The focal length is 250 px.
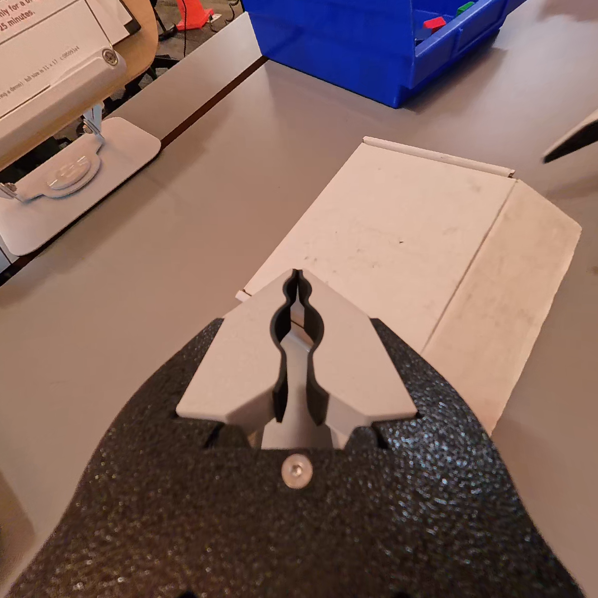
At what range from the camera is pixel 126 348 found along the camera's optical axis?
217 mm

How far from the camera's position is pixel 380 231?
15.6cm

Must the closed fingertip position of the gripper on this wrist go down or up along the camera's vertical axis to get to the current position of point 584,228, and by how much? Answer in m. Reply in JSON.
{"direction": "up", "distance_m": 0.038}

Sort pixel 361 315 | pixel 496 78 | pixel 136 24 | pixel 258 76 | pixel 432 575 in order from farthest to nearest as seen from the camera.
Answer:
pixel 258 76
pixel 496 78
pixel 136 24
pixel 361 315
pixel 432 575

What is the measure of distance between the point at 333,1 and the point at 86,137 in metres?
0.378

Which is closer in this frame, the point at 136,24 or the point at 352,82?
the point at 136,24

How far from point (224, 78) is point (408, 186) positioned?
1.301 ft

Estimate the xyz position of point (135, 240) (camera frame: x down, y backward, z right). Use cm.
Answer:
(-6.3, -27.3, -17.7)

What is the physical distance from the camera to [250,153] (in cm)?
30.0

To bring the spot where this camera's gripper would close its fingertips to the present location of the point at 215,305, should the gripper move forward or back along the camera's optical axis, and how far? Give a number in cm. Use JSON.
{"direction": "forward", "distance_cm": 6.7}

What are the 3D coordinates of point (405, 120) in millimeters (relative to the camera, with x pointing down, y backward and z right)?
(-193, -272, 115)

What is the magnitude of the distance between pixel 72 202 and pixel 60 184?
38mm

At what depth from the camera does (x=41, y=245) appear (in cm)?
29.4

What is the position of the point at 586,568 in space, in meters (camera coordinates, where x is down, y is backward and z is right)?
(0.126, -0.118, 0.135)

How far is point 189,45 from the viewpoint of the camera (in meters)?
2.276

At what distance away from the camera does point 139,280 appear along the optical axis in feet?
0.813

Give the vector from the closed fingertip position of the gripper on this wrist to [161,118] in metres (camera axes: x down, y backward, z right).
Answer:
(-0.256, -0.222, -0.206)

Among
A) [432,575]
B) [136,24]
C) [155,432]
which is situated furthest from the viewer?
[136,24]

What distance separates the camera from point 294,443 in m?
0.163

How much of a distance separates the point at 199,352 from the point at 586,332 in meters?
0.227

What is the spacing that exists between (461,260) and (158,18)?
378.5 cm

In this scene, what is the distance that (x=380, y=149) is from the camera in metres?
0.186

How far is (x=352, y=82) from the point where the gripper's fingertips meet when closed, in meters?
0.293

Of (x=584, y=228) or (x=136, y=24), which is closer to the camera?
(x=584, y=228)

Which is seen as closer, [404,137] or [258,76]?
[404,137]

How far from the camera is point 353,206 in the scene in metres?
0.169

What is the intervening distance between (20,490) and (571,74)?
23.93 inches
